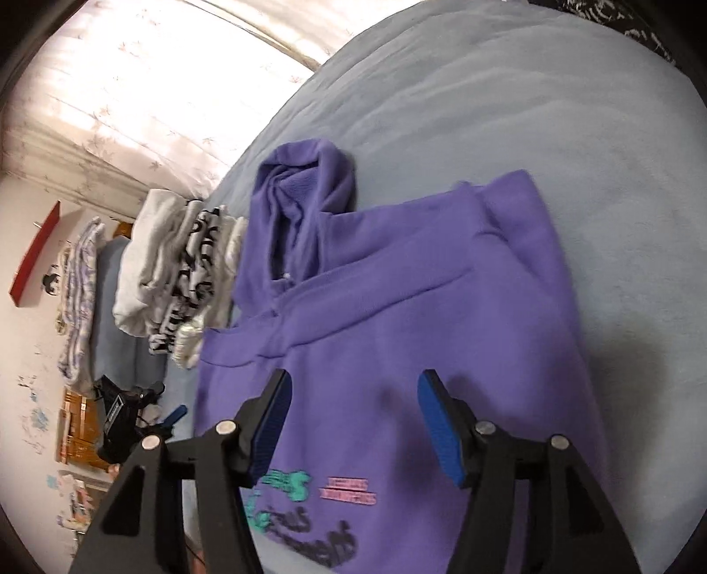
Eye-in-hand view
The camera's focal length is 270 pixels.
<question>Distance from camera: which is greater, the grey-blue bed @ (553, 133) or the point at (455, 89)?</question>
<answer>The point at (455, 89) sits farther back.</answer>
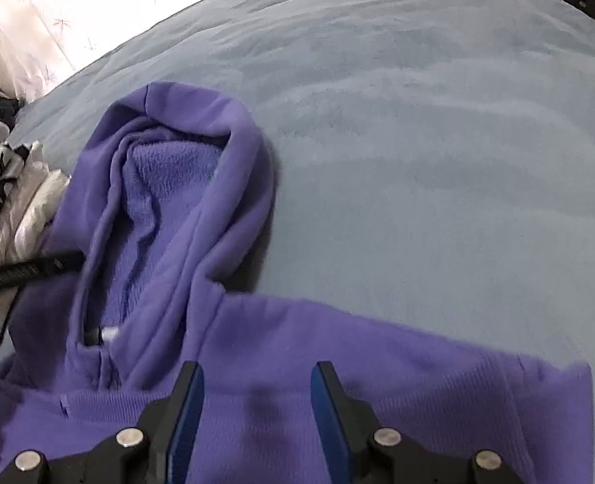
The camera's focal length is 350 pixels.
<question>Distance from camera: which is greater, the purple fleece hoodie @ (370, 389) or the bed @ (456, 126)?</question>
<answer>The bed sits farther back.</answer>
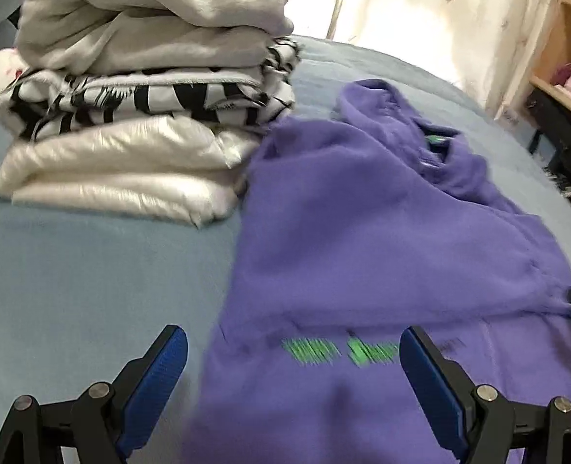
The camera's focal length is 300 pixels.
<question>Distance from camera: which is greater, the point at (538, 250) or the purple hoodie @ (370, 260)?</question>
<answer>The point at (538, 250) sits farther back.</answer>
